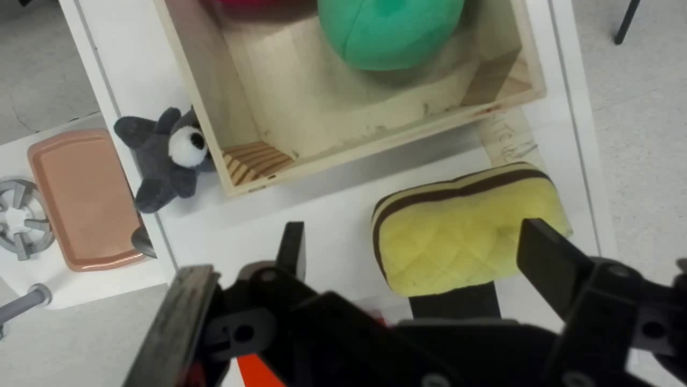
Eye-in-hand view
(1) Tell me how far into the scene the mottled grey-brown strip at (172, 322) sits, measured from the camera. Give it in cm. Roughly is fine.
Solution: 9
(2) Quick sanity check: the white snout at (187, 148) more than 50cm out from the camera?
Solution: No
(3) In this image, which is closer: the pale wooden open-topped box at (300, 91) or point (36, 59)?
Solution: pale wooden open-topped box at (300, 91)
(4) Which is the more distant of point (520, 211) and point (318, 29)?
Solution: point (318, 29)
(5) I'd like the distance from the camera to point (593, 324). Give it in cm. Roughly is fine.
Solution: 9
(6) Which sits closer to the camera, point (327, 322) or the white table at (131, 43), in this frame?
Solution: point (327, 322)
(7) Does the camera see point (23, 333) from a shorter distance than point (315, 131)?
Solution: No
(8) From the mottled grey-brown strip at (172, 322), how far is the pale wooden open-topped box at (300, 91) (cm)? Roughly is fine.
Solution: 15
